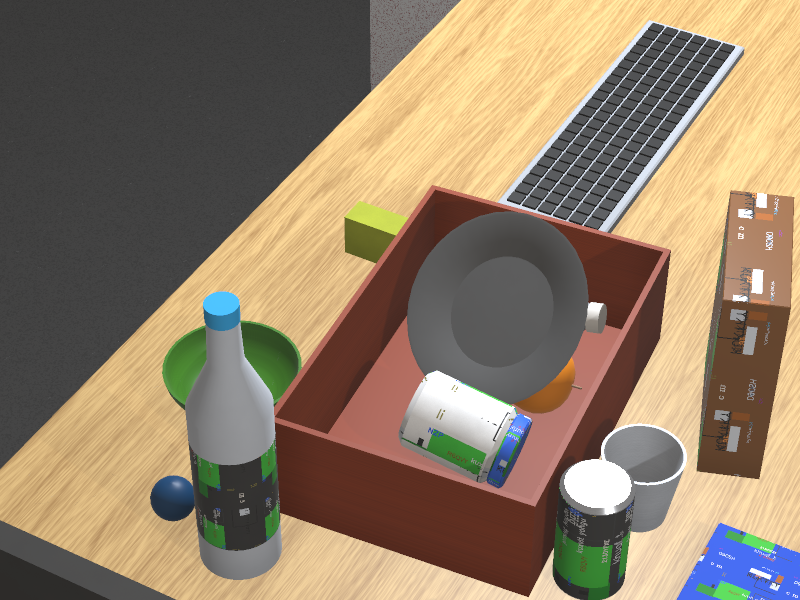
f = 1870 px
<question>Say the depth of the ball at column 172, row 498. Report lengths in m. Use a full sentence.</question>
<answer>In camera coordinates, the ball at column 172, row 498 has a depth of 1.73 m.</answer>
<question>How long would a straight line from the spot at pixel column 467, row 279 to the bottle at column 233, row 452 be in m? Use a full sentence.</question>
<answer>Taking depth into account, the spot at pixel column 467, row 279 and the bottle at column 233, row 452 are 0.37 m apart.</answer>
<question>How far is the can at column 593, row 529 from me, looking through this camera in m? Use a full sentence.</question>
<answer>Measured from the camera, the can at column 593, row 529 is 1.62 m away.</answer>
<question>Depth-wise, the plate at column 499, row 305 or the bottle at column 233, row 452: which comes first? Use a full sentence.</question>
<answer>Between the plate at column 499, row 305 and the bottle at column 233, row 452, the one more in the foreground is the bottle.</answer>
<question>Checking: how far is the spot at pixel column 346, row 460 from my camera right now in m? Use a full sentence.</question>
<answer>The spot at pixel column 346, row 460 has a depth from the camera of 1.68 m.</answer>
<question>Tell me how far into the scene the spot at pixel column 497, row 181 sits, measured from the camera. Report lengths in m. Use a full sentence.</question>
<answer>From where the picture was taken, the spot at pixel column 497, row 181 is about 2.15 m away.</answer>
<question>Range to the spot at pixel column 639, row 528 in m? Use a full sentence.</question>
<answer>Measured from the camera, the spot at pixel column 639, row 528 is 1.74 m away.</answer>
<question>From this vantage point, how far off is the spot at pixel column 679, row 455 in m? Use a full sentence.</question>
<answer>The spot at pixel column 679, row 455 lies at roughly 1.73 m from the camera.</answer>
